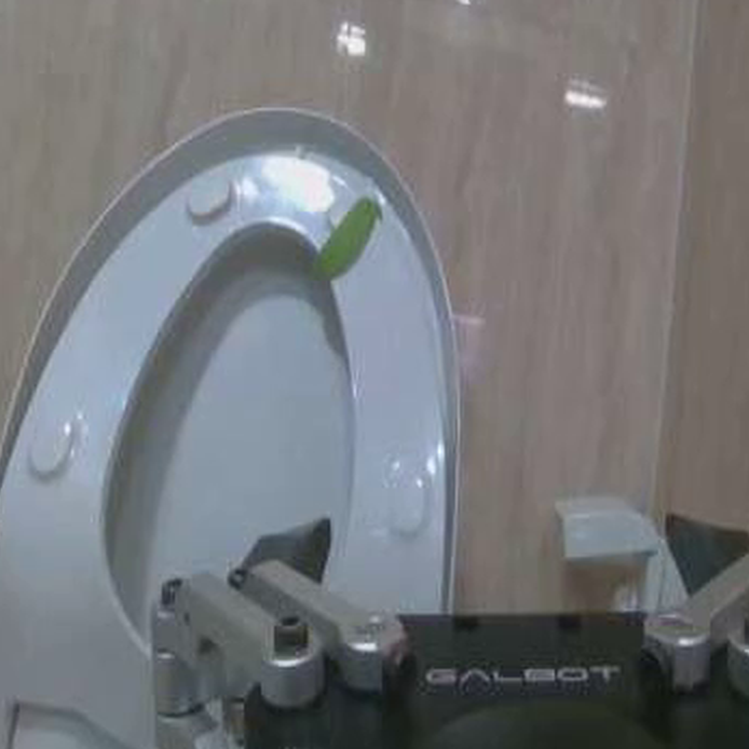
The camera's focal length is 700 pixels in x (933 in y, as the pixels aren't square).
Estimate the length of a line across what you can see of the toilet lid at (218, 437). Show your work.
True span ≈ 37.2 cm
Edge pixels: (4, 429), (457, 447)
Apparent span = √((457 - 4)² + (447 - 429)²) = 453 px
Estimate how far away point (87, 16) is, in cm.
94.5
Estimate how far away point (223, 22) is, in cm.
95.4
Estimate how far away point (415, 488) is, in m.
0.59
